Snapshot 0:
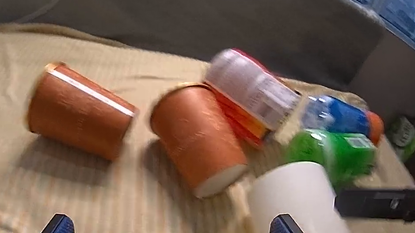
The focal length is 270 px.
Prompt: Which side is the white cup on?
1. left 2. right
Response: 2.

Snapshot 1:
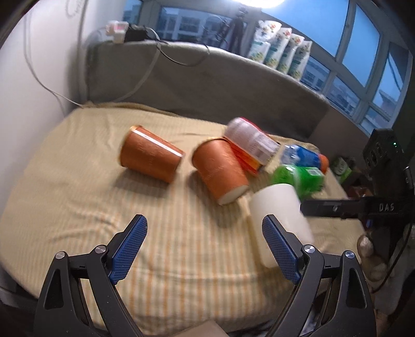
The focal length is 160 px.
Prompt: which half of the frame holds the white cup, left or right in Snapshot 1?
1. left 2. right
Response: 2.

